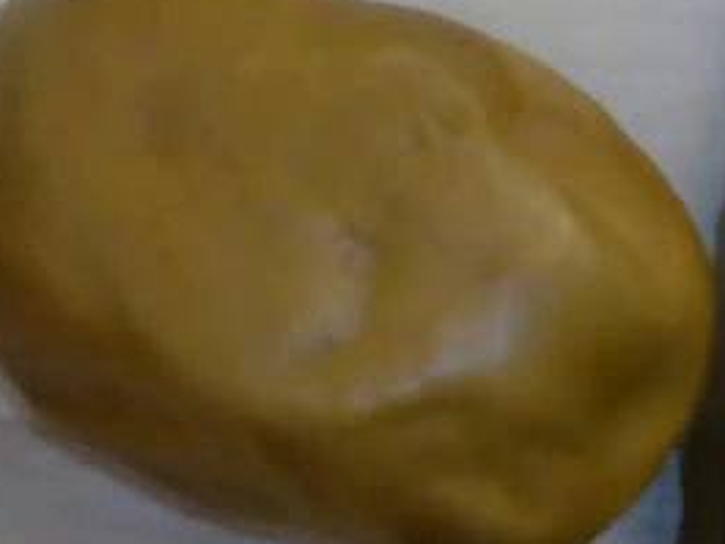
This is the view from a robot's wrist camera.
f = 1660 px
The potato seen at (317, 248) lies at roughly 169 millimetres from the camera.
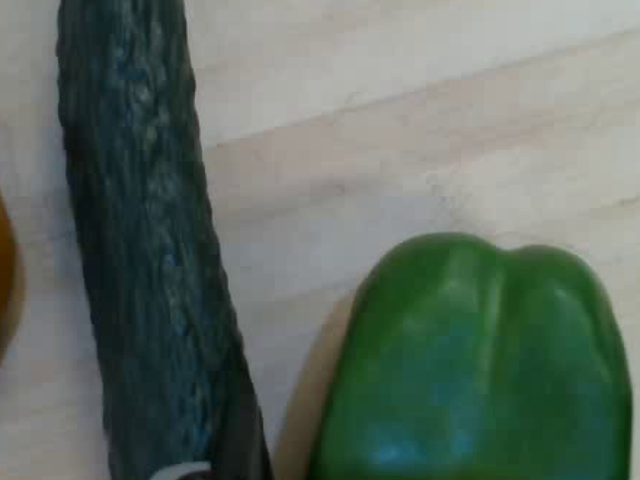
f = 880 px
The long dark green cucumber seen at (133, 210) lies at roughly 212 millimetres from the camera.
